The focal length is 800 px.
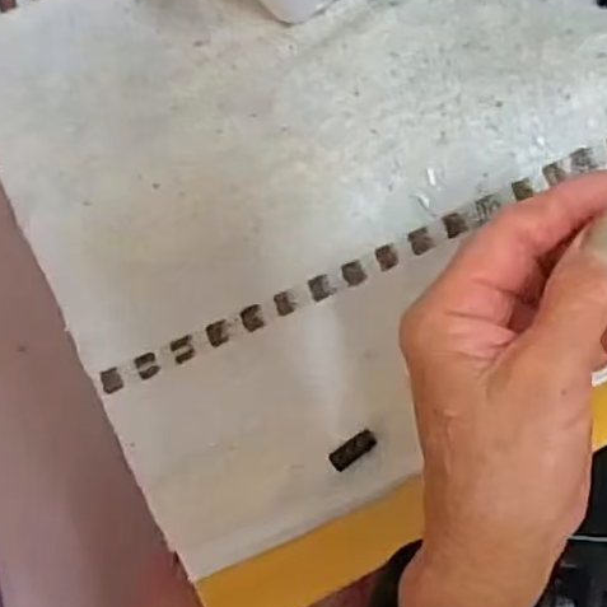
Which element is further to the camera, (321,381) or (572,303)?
(321,381)

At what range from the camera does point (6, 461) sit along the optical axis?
1004 mm

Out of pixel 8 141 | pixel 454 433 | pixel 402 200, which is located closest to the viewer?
pixel 454 433

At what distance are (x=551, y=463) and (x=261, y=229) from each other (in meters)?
0.193

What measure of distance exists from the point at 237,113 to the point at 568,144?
155 mm

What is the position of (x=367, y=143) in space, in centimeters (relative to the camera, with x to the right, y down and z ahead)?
(3.0, -7.5, 37.0)

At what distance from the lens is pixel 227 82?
1.275ft

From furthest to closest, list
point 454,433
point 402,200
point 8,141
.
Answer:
1. point 8,141
2. point 402,200
3. point 454,433

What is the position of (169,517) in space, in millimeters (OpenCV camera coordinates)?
(-59, 97, 372)

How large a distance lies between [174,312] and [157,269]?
0.022 meters

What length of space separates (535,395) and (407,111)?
7.12 inches

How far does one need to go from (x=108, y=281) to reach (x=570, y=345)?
234 millimetres

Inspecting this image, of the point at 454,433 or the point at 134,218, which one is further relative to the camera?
the point at 134,218

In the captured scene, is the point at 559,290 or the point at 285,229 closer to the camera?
the point at 559,290

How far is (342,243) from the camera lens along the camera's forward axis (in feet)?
1.203

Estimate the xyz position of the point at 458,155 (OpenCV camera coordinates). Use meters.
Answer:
(0.071, -0.067, 0.358)

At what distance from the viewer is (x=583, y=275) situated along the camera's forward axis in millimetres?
246

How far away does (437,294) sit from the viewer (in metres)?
0.258

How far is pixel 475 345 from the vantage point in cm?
24.7

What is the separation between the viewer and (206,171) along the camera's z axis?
1.272ft

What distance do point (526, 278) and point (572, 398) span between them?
4.8 centimetres

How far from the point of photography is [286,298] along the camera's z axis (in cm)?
37.2

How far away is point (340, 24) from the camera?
0.373 metres
